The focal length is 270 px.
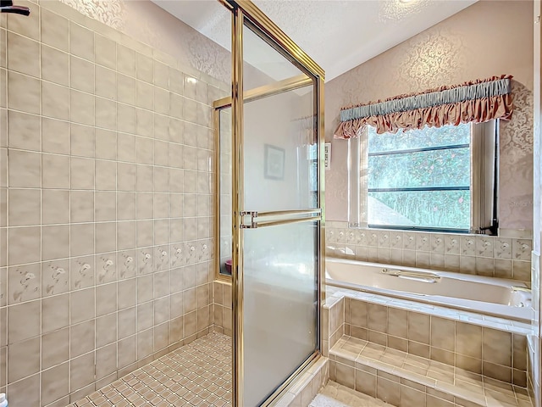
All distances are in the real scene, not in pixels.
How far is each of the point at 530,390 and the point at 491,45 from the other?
2.62 metres

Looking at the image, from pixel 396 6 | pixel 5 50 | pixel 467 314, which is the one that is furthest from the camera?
pixel 396 6

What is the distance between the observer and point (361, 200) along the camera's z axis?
10.2ft

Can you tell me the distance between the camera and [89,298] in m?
1.53

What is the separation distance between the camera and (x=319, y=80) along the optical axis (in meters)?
1.79

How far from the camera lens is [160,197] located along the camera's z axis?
191 centimetres

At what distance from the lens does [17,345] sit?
1274mm

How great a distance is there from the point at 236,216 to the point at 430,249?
2347mm

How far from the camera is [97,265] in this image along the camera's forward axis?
157 centimetres

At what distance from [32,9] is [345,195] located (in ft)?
9.44

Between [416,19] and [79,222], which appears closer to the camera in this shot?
[79,222]

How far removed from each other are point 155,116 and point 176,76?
374 millimetres

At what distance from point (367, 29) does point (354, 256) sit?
2278 mm

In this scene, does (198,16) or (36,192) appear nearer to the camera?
(36,192)

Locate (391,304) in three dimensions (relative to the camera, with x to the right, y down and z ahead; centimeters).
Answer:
(77, 65, 175)

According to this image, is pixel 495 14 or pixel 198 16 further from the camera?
pixel 495 14

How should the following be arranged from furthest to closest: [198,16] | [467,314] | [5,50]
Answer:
[198,16] → [467,314] → [5,50]

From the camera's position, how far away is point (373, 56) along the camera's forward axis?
2.97m

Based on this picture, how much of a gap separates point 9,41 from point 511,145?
3405 mm

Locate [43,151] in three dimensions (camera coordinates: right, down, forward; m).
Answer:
(-1.12, -0.26, 1.36)

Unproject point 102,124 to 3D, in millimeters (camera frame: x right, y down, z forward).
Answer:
(-974, -459, 1588)

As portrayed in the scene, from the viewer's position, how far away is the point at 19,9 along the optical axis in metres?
1.02

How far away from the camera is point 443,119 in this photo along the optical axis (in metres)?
2.50
